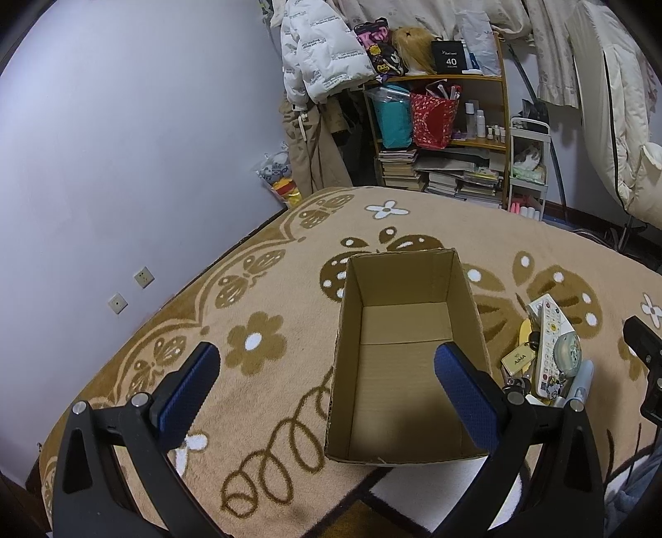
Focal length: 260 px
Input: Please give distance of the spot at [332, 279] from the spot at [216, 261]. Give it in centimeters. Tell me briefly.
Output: approx 107.7 centimeters
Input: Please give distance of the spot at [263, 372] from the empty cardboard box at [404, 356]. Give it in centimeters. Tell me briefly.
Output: approx 20.4 centimeters
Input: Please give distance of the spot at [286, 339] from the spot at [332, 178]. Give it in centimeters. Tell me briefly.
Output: approx 113.7 centimeters
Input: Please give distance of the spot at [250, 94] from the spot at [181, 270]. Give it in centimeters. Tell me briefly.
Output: approx 106.6 centimeters
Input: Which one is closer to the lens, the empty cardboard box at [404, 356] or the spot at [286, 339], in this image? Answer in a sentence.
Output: It's the empty cardboard box at [404, 356].
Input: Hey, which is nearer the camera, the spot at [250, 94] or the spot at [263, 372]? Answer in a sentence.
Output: It's the spot at [263, 372].
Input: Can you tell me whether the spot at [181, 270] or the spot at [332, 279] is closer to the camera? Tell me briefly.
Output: The spot at [332, 279], it seems.
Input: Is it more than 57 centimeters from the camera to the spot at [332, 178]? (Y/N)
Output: Y
